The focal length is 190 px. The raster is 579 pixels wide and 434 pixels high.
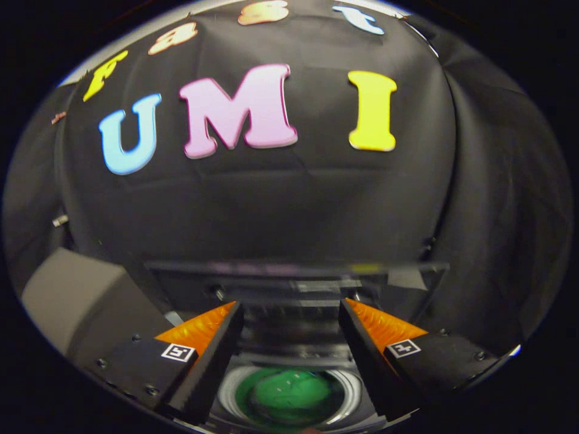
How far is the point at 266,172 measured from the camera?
0.61 m

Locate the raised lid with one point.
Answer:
[292, 268]

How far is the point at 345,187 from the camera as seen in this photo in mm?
633

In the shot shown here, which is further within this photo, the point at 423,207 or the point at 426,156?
the point at 423,207

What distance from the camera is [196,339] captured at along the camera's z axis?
0.08 meters

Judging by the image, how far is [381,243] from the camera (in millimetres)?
731

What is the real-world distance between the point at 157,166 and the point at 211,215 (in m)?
0.32

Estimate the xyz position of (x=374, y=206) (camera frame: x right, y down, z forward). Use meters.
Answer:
(0.307, -0.045, 0.659)

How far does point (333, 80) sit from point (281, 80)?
0.16 m

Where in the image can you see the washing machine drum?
(350, 395)

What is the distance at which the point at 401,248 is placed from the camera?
743 millimetres

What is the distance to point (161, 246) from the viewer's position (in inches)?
29.18

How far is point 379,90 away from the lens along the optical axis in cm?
46.2

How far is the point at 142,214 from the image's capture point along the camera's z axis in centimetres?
66.7

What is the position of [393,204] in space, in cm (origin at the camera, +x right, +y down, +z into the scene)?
(38.9, -5.5, 65.3)

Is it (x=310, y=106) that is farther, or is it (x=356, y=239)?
(x=356, y=239)

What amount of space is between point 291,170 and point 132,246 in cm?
89.0

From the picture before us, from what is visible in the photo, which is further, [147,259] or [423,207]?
[147,259]

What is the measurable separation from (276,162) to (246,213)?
9.04 inches
